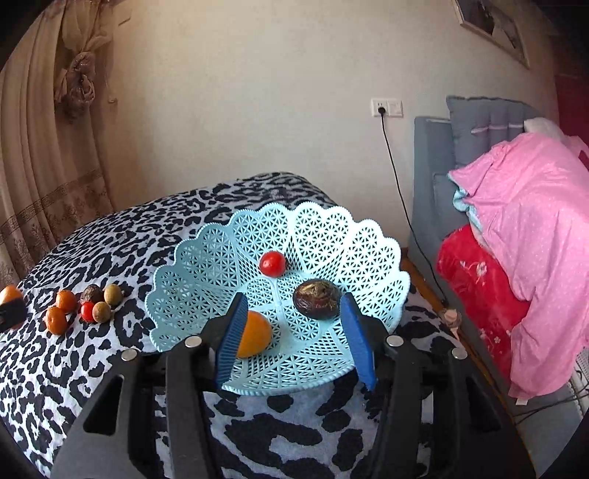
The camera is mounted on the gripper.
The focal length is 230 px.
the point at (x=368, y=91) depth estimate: 874mm.
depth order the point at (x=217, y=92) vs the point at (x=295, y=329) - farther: The point at (x=217, y=92).
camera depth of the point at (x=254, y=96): 858mm.
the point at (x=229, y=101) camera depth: 855mm.
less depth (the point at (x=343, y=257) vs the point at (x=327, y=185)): The point at (x=343, y=257).
